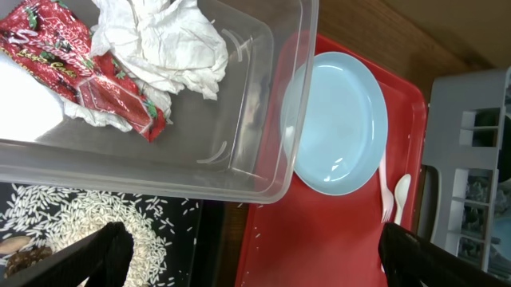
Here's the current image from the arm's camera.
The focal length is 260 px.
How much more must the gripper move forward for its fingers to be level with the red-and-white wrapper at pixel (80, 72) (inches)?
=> Looks like 5.2 inches.
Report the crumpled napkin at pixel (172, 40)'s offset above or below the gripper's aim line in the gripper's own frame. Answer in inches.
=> Shift 2.2 inches up.
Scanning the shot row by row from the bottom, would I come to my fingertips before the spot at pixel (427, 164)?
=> Yes.
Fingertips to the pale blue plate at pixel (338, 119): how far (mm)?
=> It measures 295 millimeters.
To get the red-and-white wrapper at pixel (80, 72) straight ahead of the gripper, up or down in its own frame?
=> Move the gripper up.
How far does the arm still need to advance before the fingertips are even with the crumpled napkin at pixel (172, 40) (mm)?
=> 171 millimeters in the pointing direction.
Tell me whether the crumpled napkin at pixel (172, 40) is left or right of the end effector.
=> Easy: left.
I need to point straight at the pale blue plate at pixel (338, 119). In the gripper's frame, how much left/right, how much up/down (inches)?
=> Go 4.5 inches right and 2.1 inches down.
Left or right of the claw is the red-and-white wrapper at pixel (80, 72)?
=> The red-and-white wrapper at pixel (80, 72)? left.
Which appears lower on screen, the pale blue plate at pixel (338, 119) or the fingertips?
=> The fingertips are lower in the picture.
